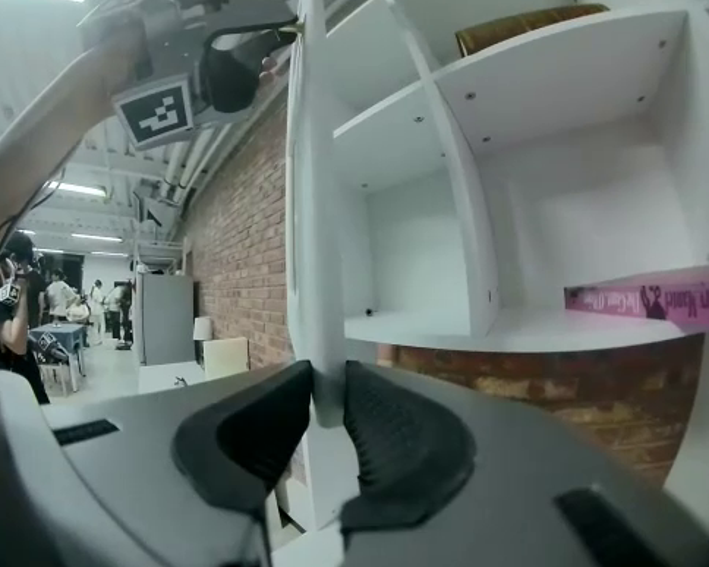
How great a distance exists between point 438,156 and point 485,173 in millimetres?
104

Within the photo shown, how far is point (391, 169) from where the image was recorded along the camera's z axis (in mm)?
431

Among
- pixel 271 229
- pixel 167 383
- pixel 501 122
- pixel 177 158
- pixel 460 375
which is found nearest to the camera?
pixel 501 122

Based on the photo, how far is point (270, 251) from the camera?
3.357 feet

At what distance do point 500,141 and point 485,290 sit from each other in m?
0.326

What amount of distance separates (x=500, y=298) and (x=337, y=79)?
658 millimetres

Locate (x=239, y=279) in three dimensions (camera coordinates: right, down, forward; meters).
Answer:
(-0.705, -0.016, 1.259)

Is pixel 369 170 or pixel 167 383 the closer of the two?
pixel 369 170

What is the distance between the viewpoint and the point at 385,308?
0.525m

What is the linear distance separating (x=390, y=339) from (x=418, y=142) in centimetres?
32.9

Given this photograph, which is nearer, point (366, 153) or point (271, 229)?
point (366, 153)

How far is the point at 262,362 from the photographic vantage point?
3.543ft

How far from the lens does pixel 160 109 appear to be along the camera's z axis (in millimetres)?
90

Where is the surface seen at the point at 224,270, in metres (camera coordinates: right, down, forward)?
(-0.930, -0.079, 1.439)

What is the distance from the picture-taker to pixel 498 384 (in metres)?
0.443

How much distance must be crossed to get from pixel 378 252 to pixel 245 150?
1.431m

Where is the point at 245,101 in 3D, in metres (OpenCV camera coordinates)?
(-0.095, -0.161, 0.145)

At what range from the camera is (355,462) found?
0.481 metres

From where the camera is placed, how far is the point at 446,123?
20.1cm

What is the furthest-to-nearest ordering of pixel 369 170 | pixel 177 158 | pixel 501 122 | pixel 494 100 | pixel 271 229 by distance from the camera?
1. pixel 177 158
2. pixel 271 229
3. pixel 369 170
4. pixel 501 122
5. pixel 494 100

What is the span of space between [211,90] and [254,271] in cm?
110.4

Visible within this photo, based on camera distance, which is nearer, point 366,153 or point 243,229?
point 366,153

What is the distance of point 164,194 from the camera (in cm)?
195.3
